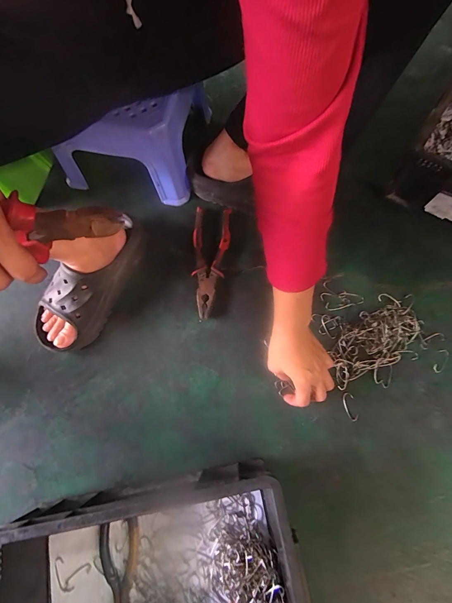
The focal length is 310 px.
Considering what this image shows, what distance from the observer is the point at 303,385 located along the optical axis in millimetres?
401

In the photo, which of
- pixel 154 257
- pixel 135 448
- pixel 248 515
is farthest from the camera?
pixel 154 257

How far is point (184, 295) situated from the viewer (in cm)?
51.6

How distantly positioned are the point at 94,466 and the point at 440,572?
500 mm

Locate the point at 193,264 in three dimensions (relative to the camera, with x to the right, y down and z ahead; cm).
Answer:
(-5.8, -6.6, 54.8)

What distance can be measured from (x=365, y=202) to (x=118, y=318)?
1.562ft

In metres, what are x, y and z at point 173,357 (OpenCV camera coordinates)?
(-0.085, 0.091, 0.500)

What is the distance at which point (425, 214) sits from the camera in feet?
1.75

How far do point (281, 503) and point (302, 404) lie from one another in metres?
0.12

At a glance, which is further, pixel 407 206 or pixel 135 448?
pixel 407 206

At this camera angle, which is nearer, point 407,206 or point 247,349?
point 247,349

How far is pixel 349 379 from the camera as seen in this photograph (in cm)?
46.9

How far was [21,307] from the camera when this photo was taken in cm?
52.3

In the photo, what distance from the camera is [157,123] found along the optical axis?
44.1cm

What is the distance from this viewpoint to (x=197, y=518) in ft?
1.41

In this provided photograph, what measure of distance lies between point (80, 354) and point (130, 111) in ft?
1.25

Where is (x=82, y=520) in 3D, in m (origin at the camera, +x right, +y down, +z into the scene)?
(-0.156, 0.237, 0.334)

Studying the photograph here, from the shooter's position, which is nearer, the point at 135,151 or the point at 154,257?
the point at 135,151

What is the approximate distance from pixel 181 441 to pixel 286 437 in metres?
0.16

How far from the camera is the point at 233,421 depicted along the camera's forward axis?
1.532 ft

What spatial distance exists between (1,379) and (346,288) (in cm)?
58.4

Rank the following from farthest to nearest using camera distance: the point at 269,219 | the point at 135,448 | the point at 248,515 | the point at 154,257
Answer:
the point at 154,257 > the point at 135,448 > the point at 248,515 > the point at 269,219

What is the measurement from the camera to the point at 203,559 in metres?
0.42
